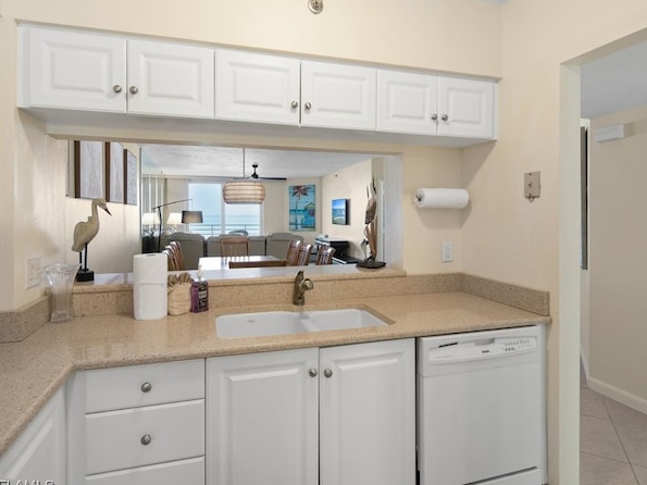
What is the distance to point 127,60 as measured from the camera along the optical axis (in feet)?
4.91

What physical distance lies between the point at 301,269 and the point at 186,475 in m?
1.32

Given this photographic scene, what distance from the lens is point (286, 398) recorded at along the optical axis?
140 centimetres

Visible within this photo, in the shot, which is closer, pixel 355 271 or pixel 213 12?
pixel 213 12

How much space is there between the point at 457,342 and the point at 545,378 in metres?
0.53

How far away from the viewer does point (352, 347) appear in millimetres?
1480

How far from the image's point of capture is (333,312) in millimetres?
1955

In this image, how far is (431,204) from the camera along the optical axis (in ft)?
7.03

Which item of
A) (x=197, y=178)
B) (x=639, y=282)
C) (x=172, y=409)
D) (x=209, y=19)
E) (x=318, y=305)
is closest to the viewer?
(x=172, y=409)

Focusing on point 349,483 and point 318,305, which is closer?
point 349,483

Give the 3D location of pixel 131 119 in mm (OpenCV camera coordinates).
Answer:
(-799, -512, 1598)

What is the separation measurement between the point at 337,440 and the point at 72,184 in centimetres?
211

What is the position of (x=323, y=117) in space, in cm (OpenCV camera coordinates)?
(0, -56, 174)

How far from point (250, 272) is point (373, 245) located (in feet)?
2.50

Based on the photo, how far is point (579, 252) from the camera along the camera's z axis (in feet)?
5.67

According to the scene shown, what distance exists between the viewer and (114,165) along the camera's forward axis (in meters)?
3.53

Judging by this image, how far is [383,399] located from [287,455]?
0.41 meters

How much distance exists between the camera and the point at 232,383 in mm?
1347

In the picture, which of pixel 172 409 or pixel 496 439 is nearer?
pixel 172 409

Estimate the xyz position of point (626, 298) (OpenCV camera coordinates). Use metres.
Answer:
(2.12, 0.39, 2.74)

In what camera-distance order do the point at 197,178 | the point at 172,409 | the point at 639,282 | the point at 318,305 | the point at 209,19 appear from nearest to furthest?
the point at 172,409 → the point at 209,19 → the point at 318,305 → the point at 639,282 → the point at 197,178

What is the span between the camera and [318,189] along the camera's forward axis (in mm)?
9859

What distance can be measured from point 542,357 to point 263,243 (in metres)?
5.86
